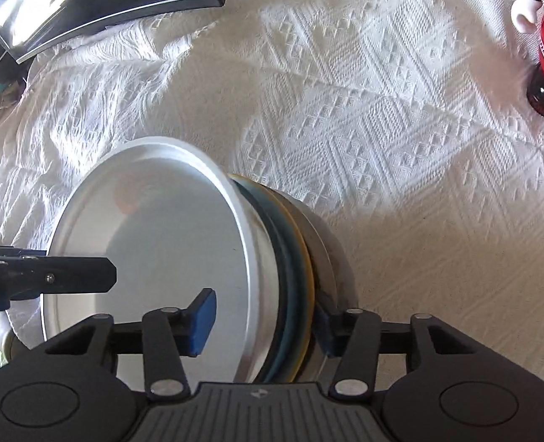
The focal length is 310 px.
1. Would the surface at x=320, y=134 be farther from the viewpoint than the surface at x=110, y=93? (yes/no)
no
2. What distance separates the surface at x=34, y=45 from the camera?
It's roughly 0.467 m from the lens.
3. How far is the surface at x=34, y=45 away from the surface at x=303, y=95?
About 0.645 m apart.
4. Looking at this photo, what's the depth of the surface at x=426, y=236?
Roughly 0.214 m.
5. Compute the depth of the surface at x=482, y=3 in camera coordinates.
Roughly 0.191 m.
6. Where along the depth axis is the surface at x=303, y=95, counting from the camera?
Approximately 0.279 m.
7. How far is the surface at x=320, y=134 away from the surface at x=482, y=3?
approx 0.219 m
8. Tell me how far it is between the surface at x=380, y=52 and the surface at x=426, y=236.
My estimate is 0.170 m.
